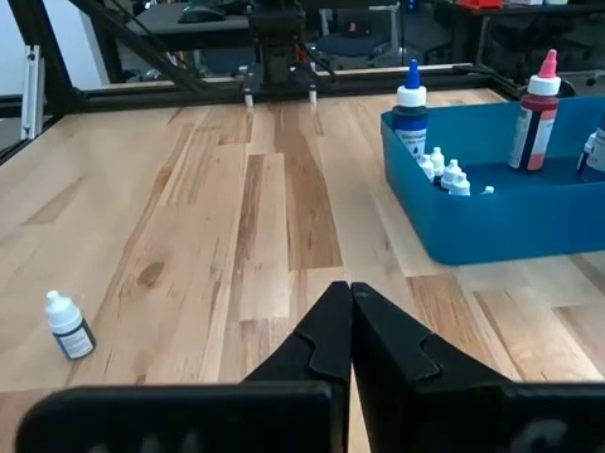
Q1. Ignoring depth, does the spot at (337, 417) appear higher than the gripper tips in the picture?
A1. no

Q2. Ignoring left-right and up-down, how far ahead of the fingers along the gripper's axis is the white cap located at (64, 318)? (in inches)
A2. 4.5

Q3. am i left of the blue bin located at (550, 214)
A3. yes

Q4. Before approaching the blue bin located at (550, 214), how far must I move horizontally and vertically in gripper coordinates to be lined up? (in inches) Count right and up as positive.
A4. (6.3, -1.5)

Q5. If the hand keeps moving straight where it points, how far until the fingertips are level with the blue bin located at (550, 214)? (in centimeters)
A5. 18.4

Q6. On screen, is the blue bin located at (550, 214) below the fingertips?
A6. no

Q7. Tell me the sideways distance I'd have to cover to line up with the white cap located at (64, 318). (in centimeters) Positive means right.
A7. -16.0

